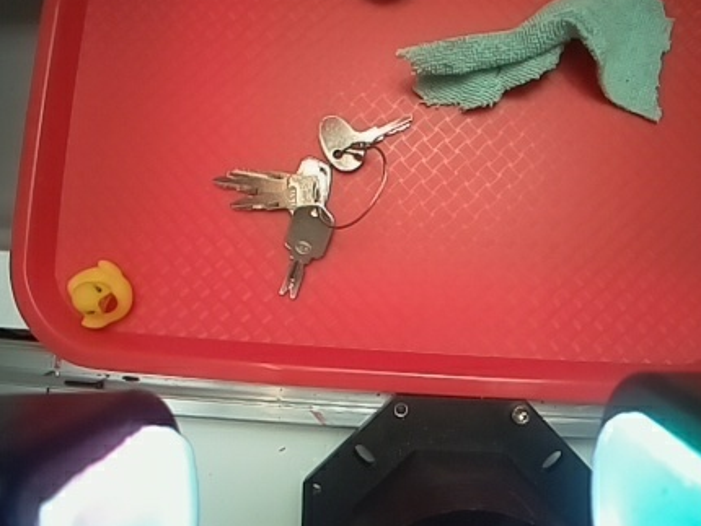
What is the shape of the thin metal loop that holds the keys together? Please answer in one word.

Round

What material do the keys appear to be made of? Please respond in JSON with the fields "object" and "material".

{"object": "keys", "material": "metal"}

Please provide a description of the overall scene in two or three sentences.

The photograph looks down on a red tray with a textured surface, on which lie a bunch of keys, a small yellow rubber duck and a green cloth. Part of a small dark object is also visible at the top edge of the image. Dark parts that appear to belong to the gripper are visible along the bottom, with bright glare at the lower corners.

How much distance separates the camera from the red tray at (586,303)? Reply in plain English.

The red tray at (586,303) sits about 29.2 cm away.

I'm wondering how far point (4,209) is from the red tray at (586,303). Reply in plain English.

I'd say 35.2 cm.

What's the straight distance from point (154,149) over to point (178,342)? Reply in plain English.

~11.2 cm

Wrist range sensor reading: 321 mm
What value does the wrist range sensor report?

321 mm

